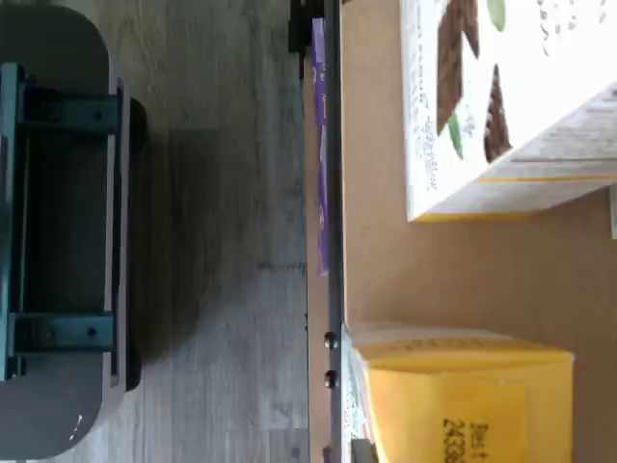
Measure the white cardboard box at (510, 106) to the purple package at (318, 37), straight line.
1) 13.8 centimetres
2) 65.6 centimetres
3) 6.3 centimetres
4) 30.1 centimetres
2
